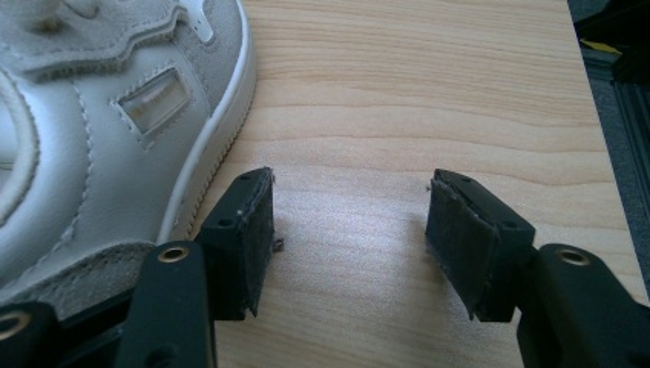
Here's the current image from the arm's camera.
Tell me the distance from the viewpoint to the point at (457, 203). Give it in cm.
roughly 7.8 centimeters
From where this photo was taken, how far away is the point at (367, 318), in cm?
roughly 9.6 centimeters
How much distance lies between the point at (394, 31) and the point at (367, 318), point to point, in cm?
roughly 13.0 centimeters
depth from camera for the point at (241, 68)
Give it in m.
roughly 0.116 meters
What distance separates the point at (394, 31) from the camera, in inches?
roughly 6.3 inches
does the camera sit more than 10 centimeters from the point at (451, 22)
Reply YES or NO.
YES
